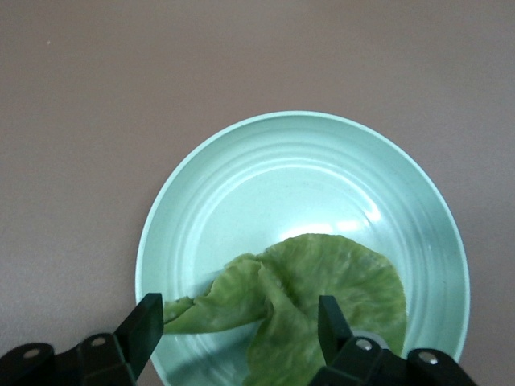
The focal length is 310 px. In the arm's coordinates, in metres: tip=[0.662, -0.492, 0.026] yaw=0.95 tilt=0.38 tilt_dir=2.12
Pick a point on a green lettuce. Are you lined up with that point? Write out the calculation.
Green lettuce: at (296, 293)
Spot straight below the gripper: (238, 311)
Error right in the picture: about 0.034 m
Error up in the picture: about 0.009 m
Picture right, in the arm's axes = (cos(yaw), sin(yaw)) = (cos(0.95), sin(0.95)) = (0.582, 0.813)
Picture up, in the arm's axes = (-sin(yaw), cos(yaw)) = (-0.813, 0.582)
Move = error right * picture right + error up * picture up = 0.034 * (0.582, 0.813) + 0.009 * (-0.813, 0.582) = (0.012, 0.033) m
Goal = tip + move = (0.662, -0.492) + (0.012, 0.033) = (0.674, -0.459) m
Length of the move = sqrt(0.012^2 + 0.033^2) = 0.035 m
Lined up (within 0.02 m)? 0.035 >= 0.02, so no
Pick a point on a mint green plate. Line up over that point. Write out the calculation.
Mint green plate: at (265, 177)
Spot straight below the gripper: (238, 311)
Error right in the picture: about 0.020 m
Error up in the picture: about 0.084 m
Picture right, in the arm's axes = (cos(yaw), sin(yaw)) = (cos(0.95), sin(0.95)) = (0.582, 0.813)
Picture up, in the arm's axes = (-sin(yaw), cos(yaw)) = (-0.813, 0.582)
Move = error right * picture right + error up * picture up = 0.020 * (0.582, 0.813) + 0.084 * (-0.813, 0.582) = (-0.057, 0.065) m
Goal = tip + move = (0.662, -0.492) + (-0.057, 0.065) = (0.605, -0.427) m
Length of the move = sqrt((-0.057)^2 + 0.065^2) = 0.086 m
Lined up already (within 0.02 m)? 0.086 >= 0.02, so no
